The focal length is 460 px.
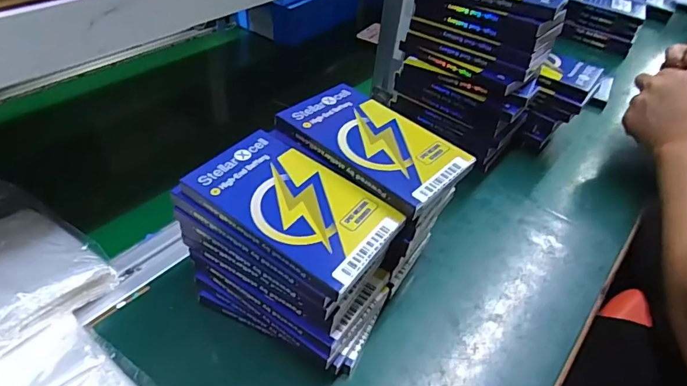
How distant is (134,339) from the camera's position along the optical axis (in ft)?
1.152

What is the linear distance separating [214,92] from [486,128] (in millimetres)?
537

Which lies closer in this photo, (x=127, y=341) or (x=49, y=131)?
(x=127, y=341)

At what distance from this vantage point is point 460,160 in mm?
338

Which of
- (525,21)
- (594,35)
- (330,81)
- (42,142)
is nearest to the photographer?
(525,21)

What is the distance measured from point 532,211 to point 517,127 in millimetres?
116

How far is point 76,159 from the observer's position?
659mm

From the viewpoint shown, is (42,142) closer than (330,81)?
Yes

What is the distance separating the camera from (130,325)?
1.180 ft

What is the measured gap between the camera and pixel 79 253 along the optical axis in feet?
1.204

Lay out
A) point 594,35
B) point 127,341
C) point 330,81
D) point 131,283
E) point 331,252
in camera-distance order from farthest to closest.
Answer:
1. point 330,81
2. point 594,35
3. point 131,283
4. point 127,341
5. point 331,252

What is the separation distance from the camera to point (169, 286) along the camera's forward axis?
389 mm

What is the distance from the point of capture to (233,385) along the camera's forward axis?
332 mm

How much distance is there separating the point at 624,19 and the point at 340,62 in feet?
1.640

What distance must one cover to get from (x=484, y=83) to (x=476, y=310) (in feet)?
0.731

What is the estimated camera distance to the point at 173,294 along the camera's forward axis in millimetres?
383

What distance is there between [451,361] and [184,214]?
0.753 feet

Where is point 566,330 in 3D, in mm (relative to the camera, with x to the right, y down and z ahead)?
(188, 116, 390)

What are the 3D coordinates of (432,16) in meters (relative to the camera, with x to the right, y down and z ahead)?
(0.093, -0.184, 0.484)

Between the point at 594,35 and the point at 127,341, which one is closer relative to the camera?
the point at 127,341

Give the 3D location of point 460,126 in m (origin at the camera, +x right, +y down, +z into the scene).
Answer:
(0.130, -0.075, 0.516)

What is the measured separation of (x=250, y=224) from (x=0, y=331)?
0.604 ft

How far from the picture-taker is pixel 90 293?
361 mm
